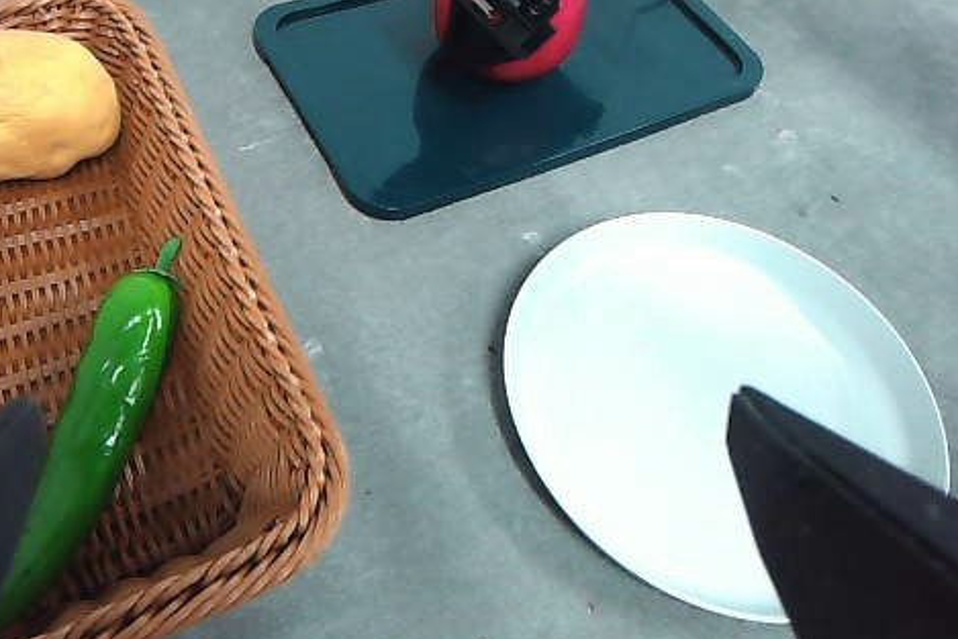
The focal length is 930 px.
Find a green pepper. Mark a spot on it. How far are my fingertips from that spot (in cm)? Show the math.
Where the fingertips would meet: at (396, 418), depth ≈ 12.3 cm
Green pepper: at (121, 366), depth ≈ 34.6 cm
Forward = object depth - fingertip depth = 34.6 - 12.3 = 22.3 cm
Right of the fingertips ≈ -10.1 cm
Down from the fingertips ≈ 3.4 cm
Straight-line distance = √(forward² + right² + down²) = √(22.3² + (-10.1)² + 3.4²) = 24.7 cm
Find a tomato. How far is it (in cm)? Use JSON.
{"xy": [566, 21], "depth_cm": 49.1}
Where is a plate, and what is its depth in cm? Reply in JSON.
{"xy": [648, 315], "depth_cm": 43.0}
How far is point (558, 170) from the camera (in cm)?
49.1
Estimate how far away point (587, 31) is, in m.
0.562
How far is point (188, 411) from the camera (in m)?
0.373
